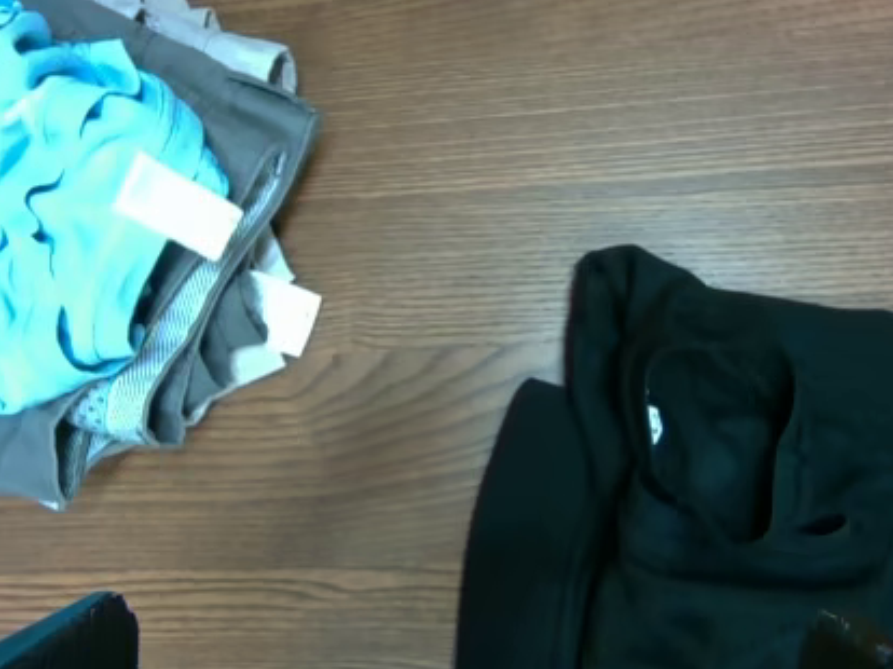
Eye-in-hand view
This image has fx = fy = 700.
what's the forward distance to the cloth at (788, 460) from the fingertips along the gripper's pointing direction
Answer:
22.7 cm
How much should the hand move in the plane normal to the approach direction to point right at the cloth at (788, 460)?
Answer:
15.8 cm right and 11.5 cm down
